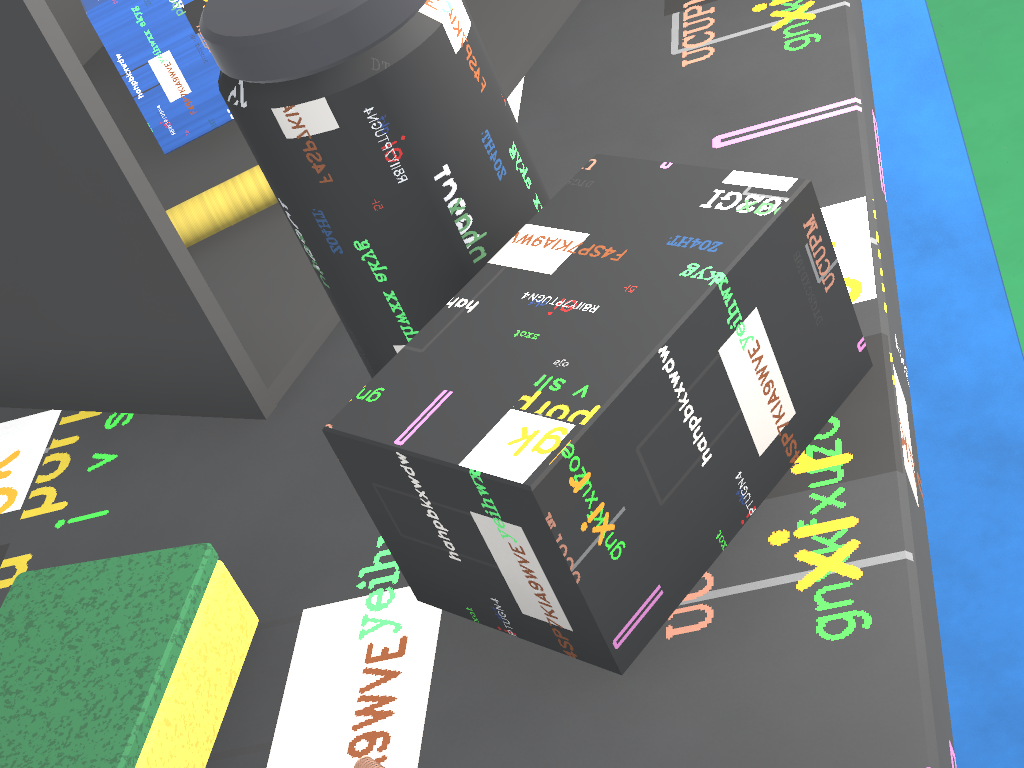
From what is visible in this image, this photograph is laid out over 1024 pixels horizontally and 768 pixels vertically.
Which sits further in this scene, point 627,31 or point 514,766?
point 627,31

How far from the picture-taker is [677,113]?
699mm

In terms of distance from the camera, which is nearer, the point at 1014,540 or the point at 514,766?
the point at 514,766

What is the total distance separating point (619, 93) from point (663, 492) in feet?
0.90

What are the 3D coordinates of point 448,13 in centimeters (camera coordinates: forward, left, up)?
(52.8, 1.7, 10.1)

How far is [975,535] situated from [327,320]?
817mm

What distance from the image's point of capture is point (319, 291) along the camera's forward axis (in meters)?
0.68

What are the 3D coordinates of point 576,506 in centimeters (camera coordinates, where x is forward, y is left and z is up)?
(46.5, -1.6, -2.9)

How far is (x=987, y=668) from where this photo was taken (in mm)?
1455

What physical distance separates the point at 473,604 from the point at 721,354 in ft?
0.31

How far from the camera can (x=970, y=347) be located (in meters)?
1.27

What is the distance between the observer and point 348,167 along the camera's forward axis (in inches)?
20.83

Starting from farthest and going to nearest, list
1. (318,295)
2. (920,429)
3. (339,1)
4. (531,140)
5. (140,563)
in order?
(920,429) → (531,140) → (318,295) → (140,563) → (339,1)

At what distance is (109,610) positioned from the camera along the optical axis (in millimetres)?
535

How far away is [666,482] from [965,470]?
0.89 metres

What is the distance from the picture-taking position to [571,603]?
480 millimetres

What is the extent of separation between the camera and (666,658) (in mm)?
489
